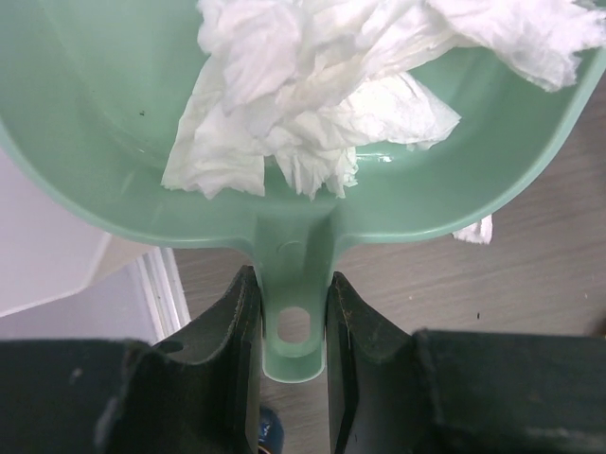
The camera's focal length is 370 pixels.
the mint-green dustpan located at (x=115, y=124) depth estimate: 112 millimetres
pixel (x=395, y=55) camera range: 102 millimetres
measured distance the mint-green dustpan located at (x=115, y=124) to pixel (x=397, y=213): 90 millimetres
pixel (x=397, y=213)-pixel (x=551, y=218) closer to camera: pixel (x=397, y=213)
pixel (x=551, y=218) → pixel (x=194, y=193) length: 445 millimetres
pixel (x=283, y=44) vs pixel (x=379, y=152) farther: pixel (x=379, y=152)
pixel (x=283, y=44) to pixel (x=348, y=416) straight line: 91 millimetres
